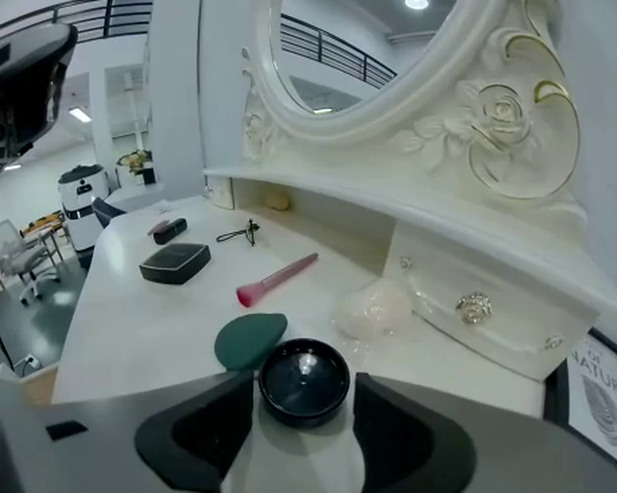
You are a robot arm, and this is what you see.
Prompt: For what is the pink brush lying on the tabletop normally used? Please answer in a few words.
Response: Applying makeup

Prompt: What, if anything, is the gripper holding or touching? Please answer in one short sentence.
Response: The gripper has a small round black container between its jaws.

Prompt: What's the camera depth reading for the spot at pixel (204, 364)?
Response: 11 cm.

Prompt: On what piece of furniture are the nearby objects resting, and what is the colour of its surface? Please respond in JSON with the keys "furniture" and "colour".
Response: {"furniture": "dressing table", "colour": "white"}

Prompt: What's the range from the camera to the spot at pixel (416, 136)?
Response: 23 cm.

